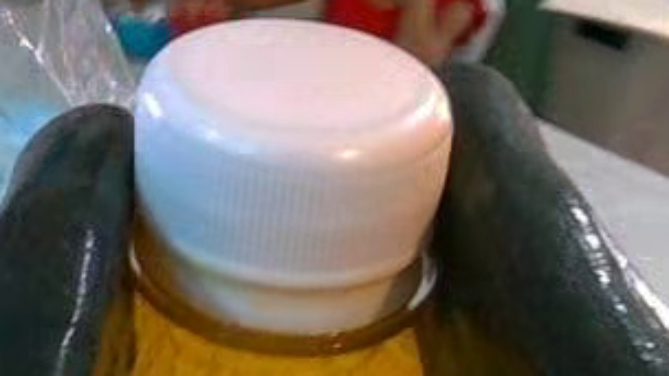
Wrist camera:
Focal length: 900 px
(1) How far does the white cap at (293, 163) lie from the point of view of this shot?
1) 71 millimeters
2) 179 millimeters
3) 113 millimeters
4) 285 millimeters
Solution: 1)
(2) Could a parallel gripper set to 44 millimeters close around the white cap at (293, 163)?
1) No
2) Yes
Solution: 2)
